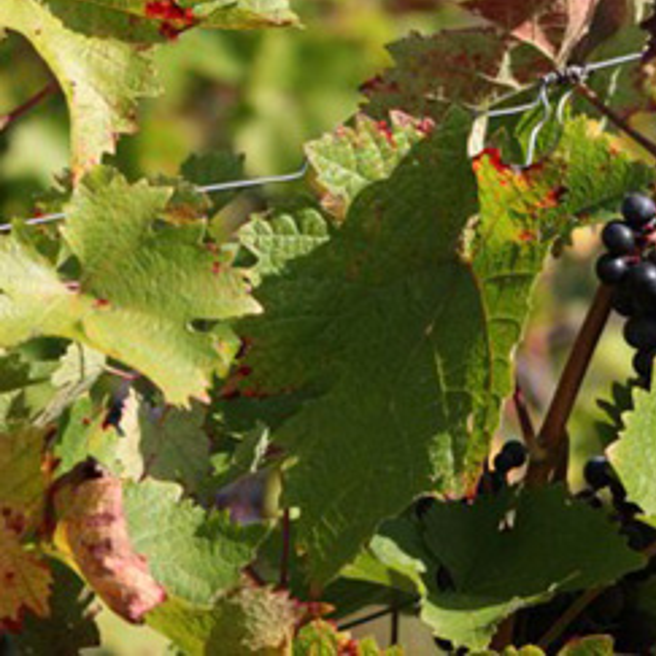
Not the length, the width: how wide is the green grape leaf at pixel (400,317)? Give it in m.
0.11 metres
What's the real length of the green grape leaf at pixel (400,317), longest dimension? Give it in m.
0.16 metres
